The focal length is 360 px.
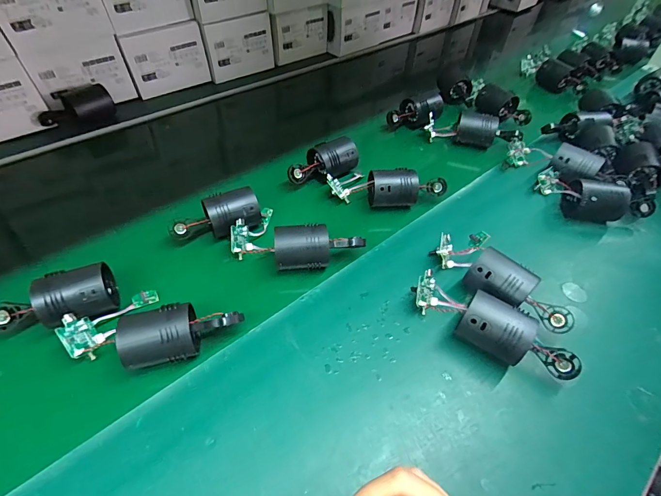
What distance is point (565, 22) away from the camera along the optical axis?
1.921 metres

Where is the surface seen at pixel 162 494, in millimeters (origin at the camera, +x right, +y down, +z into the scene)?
(-136, 200, 290)

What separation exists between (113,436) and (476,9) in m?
1.509

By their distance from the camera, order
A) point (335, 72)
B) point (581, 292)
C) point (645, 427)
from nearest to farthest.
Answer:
point (645, 427)
point (581, 292)
point (335, 72)

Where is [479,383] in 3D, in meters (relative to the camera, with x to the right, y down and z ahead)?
(0.152, 0.138, 0.367)

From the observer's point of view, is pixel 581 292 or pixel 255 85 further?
pixel 255 85

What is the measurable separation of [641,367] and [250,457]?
1.379ft

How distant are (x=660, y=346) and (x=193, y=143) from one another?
36.74 inches

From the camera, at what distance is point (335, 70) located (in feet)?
3.160

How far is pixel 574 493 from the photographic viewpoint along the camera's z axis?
0.310 meters

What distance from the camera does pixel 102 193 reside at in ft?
2.698

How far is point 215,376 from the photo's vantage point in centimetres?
35.9

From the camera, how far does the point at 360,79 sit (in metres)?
1.057

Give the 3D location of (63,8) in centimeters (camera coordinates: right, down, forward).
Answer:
(-43.1, -38.6, 58.0)

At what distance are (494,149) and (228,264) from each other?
20.43 inches

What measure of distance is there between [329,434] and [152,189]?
0.790m

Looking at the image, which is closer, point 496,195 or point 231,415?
point 231,415

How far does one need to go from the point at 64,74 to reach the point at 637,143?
1004 millimetres

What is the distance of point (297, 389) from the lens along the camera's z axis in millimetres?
356

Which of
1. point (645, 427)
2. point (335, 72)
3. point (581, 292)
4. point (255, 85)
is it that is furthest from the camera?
point (335, 72)

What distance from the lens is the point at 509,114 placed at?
0.745 m

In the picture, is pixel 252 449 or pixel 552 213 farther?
pixel 552 213

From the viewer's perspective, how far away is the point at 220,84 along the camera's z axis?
0.802 metres
